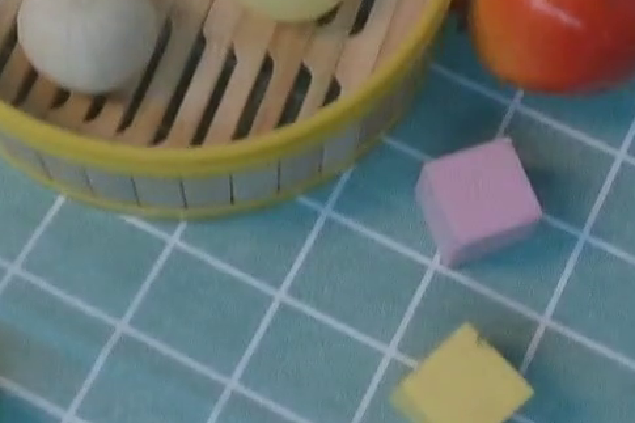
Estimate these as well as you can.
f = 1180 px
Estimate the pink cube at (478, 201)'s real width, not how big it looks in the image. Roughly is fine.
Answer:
around 0.04 m
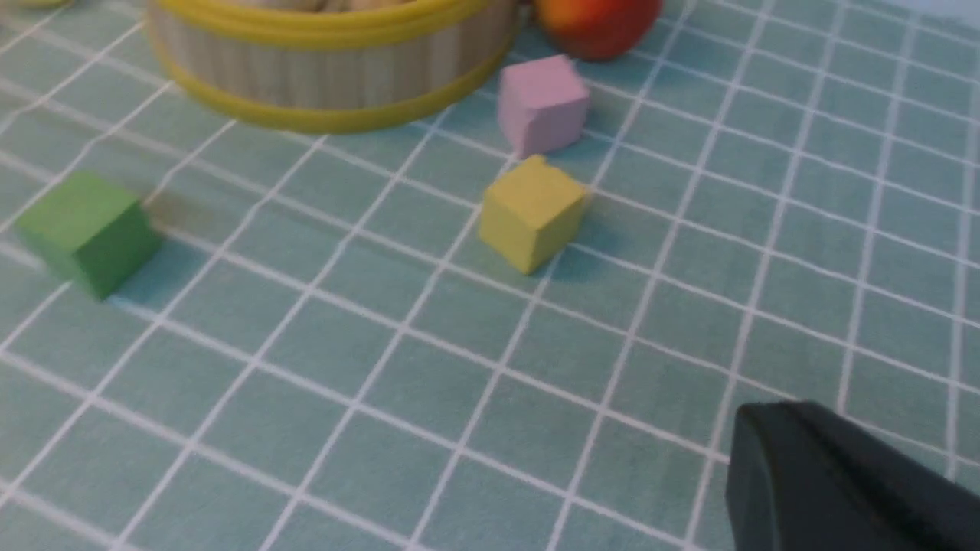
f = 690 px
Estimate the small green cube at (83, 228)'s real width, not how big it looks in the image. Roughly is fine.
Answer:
around 0.05 m
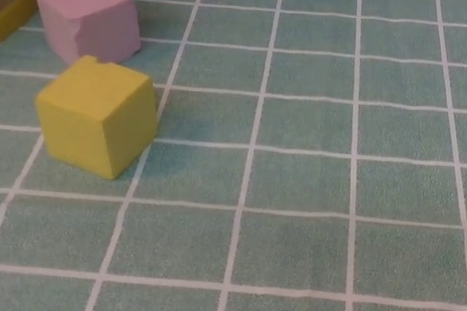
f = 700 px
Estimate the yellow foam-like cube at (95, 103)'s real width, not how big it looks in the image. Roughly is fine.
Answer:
around 0.05 m
